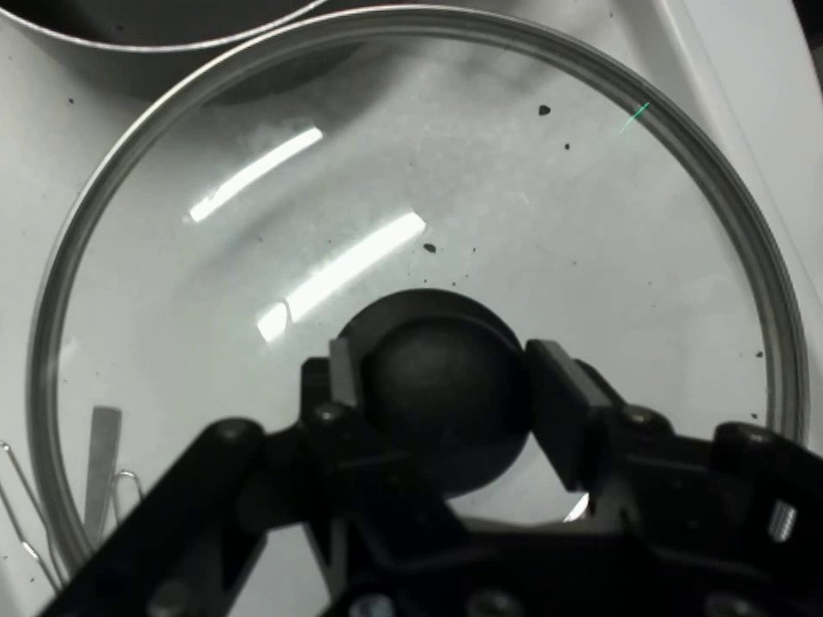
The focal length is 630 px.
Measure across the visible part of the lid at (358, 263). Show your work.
True size: about 24.5 cm
Edges: (34, 323), (748, 193)
Size in pixels = sqrt((748 - 34)^2 + (323 - 193)^2) = 726 px
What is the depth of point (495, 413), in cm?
16.3
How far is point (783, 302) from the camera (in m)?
0.211
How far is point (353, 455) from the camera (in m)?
0.109
